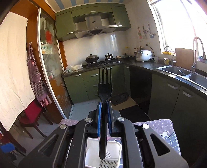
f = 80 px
(1) How far does the camera sit from the black plastic fork at x=105, y=89?
A) 0.13 metres
B) 0.29 metres
Solution: A
(2) Is the spot at pixel x=70, y=110 out past 3.5 metres from the camera?
A) No
B) Yes
Solution: A
(3) For this image, determine the depth of the spot at pixel x=135, y=132.
A) 0.04 metres
B) 0.06 metres
Solution: B
(4) Is the spot at pixel x=40, y=45 further away from the camera than the spot at pixel x=58, y=74?
A) No
B) Yes
Solution: A
(5) From this vantage point, how far off is the spot at pixel x=66, y=70?
A) 1.65 metres
B) 3.22 metres
C) 6.28 metres
Solution: A
(6) Tell me the distance from the viewpoint to the spot at pixel x=134, y=55.
A) 0.88 metres
B) 0.24 metres
C) 1.70 metres
D) 0.46 metres
Solution: C
(7) Along the viewing direction, how far away is the spot at pixel x=116, y=99?
A) 2.46 metres
B) 1.75 metres
Solution: B
(8) Roughly how far is the spot at pixel x=40, y=45 from the black plastic fork at x=105, y=89 in the actual scene?
A) 1.71 metres
B) 1.18 metres
Solution: B
